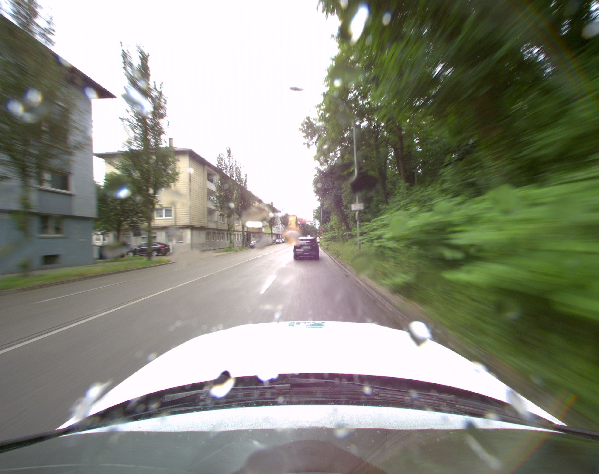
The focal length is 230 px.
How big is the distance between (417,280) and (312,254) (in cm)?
1047

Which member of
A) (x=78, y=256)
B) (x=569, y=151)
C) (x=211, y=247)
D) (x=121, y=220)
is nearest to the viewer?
(x=569, y=151)

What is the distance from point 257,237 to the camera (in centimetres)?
6281

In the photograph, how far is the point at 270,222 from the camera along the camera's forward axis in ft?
210

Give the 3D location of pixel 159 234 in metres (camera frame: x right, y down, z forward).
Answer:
(-17.94, -0.27, 29.38)

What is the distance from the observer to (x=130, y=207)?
1857cm

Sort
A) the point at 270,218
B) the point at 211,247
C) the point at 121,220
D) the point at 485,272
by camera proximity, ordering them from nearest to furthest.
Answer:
the point at 485,272 → the point at 121,220 → the point at 211,247 → the point at 270,218

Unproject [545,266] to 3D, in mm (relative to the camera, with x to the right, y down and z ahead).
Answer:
(1685, 197, 1521)

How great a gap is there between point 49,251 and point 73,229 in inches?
77.9

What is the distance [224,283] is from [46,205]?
13516 millimetres

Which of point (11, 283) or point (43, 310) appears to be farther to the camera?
point (11, 283)

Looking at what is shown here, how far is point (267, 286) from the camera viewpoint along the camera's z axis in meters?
7.32

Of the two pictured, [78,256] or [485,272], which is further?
[78,256]

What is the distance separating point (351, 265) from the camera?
10954mm

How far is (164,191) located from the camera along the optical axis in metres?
17.6

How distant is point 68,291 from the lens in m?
7.99

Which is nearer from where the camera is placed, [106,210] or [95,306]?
[95,306]

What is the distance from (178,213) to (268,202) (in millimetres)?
35675

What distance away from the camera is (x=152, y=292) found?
6.93 metres

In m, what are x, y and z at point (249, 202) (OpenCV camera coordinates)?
(-8.87, -5.91, 39.91)

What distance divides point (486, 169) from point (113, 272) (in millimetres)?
16801

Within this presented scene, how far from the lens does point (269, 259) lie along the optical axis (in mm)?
16715

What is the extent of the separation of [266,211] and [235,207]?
42.9m
